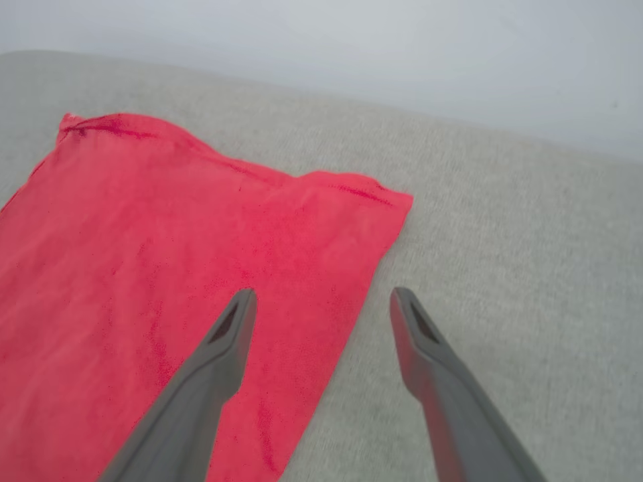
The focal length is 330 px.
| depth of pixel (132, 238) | 0.266 metres |
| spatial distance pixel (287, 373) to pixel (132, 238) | 0.167 metres |
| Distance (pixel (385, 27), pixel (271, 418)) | 0.433 metres |
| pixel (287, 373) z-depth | 0.212 metres |
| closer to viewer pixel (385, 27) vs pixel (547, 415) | Pixel (547, 415) |
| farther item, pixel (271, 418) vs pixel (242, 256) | Pixel (242, 256) |
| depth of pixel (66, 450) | 0.194 metres |
